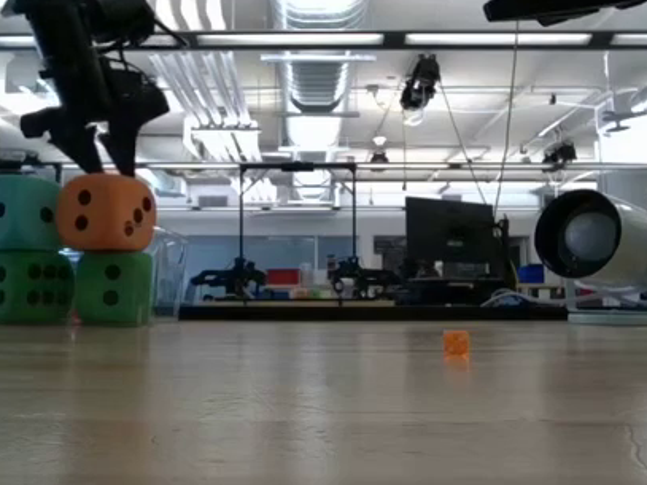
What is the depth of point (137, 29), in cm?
61.0
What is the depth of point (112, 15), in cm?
57.6
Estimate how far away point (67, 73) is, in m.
0.553
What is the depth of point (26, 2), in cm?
52.0
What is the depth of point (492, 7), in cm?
31.2
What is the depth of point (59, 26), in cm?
53.9
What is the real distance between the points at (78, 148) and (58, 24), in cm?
14.4
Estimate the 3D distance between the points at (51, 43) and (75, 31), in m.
0.028
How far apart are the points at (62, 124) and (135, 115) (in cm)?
12.7
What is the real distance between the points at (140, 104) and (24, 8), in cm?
14.2
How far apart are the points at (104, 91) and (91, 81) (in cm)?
1.8
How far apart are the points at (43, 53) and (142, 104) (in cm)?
12.0
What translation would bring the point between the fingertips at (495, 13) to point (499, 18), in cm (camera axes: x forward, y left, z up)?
-0.4, -0.1, -0.5
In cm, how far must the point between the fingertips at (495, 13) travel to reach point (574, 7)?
4.3
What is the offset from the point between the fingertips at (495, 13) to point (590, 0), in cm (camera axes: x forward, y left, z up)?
-1.6, -4.9, 0.1
